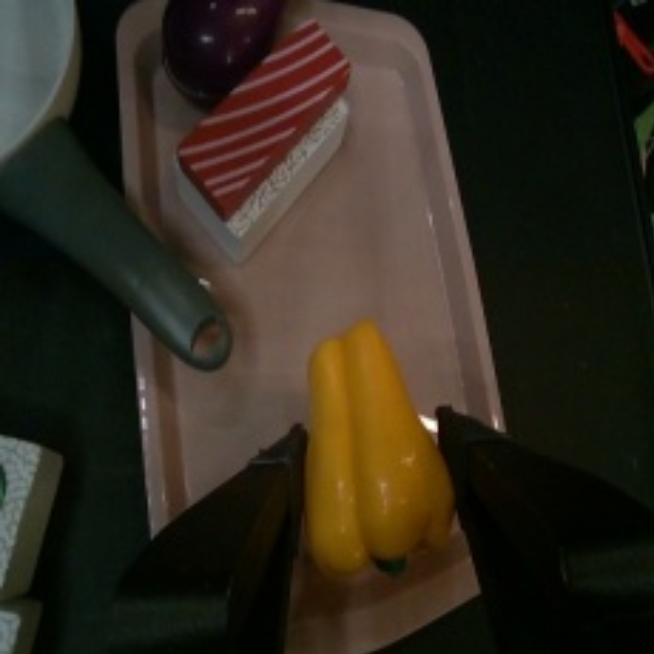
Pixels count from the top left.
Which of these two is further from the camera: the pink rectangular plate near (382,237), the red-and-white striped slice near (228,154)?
The farther one is the pink rectangular plate.
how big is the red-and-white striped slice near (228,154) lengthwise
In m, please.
That's around 0.076m.
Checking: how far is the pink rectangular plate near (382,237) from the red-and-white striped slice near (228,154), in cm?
It comes to 7.6cm.
